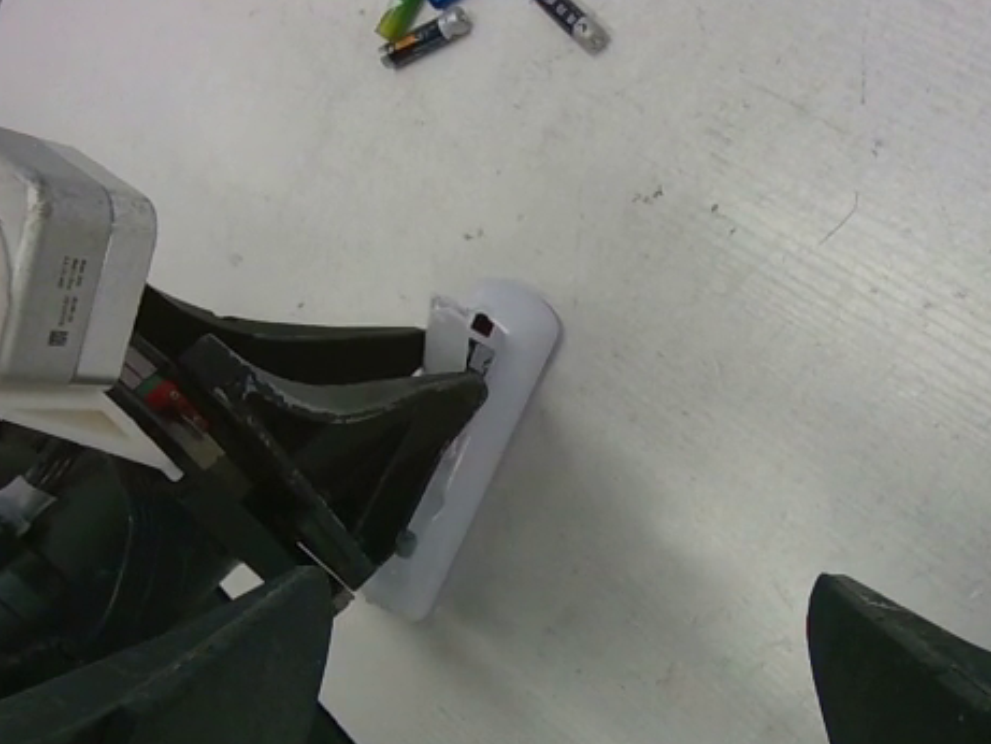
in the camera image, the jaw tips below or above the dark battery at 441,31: below
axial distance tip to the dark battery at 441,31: 0.285 m
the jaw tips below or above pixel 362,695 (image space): above
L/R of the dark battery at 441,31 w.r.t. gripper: left
